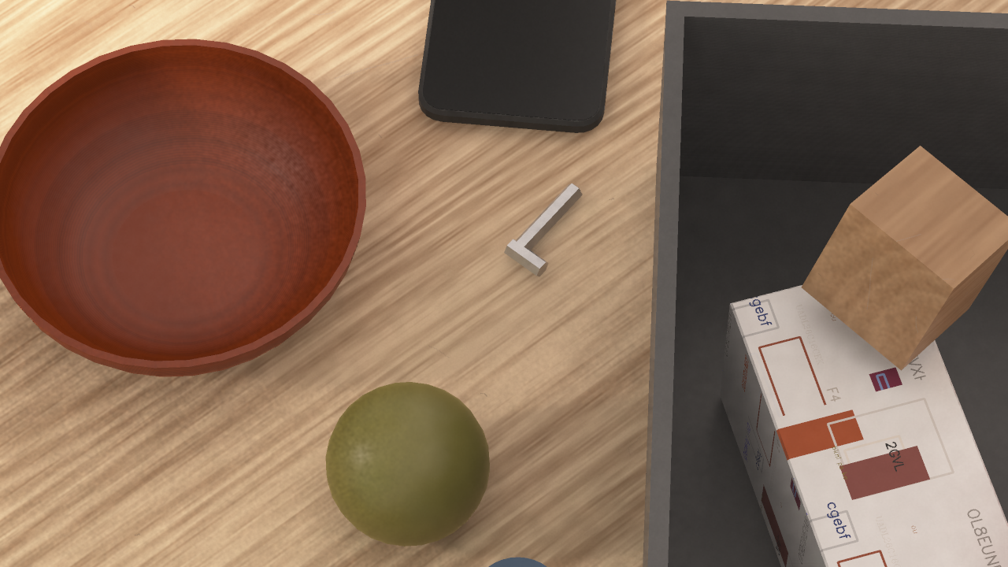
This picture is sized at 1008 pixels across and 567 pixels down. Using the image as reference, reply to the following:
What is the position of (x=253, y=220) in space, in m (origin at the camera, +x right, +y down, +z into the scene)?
(-0.102, -0.026, 1.303)

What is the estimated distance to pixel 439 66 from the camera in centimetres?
133.4

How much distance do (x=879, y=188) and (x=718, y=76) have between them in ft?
0.38

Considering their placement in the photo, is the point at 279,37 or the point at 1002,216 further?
the point at 279,37

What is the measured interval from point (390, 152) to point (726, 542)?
22.3cm

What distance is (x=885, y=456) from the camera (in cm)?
116.4

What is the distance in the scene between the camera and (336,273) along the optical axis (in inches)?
48.84

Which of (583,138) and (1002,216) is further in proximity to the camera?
(583,138)

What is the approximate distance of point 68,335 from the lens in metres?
1.25

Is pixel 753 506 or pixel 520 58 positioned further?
pixel 520 58

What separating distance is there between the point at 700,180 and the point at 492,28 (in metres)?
0.11

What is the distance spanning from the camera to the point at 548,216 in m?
1.30

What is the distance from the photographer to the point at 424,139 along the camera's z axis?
132.6 centimetres

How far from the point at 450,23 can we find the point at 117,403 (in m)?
0.22

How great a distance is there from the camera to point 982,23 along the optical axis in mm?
1208

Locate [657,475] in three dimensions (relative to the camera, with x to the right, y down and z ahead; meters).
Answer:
(0.054, 0.067, 1.116)

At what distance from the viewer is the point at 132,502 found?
49.04 inches
